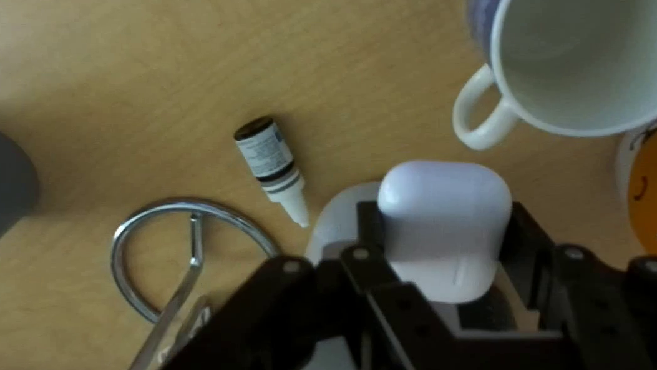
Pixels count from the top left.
Not the pixel distance, the real one: how far is the surface at x=47, y=79 from the surface at x=585, y=49? Answer: The distance separating the surface at x=47, y=79 and the surface at x=585, y=49 is roughly 30.3 cm.
From where the camera is, is the surface at x=585, y=49 the more distant one compared to the surface at x=47, y=79? Answer: No.
depth of the surface at x=103, y=59 Answer: The camera's distance to the surface at x=103, y=59 comes out to 27.5 cm.
How much distance separates the camera from the surface at x=122, y=13? Answer: The z-distance from the camera to the surface at x=122, y=13 is 26.0 cm.
